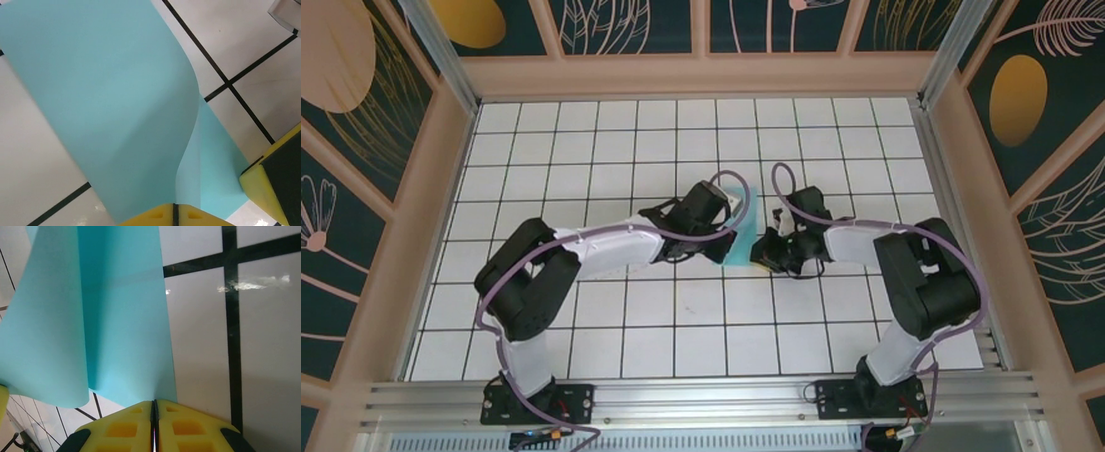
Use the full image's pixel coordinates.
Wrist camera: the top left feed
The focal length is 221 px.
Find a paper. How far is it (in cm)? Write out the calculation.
Position in the image: (107, 100)
Endpoints: (63, 144), (189, 61)
Size in the image = sqrt((189 - 63)^2 + (144 - 61)^2) = 151 px
Physical size: about 10.3 cm
Depth = focal length * physical size / size in the image = 221 * 10.3 / 151 = 15.1 cm
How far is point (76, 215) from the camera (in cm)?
13.1
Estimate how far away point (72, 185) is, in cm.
13.3
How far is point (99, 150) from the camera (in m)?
0.140
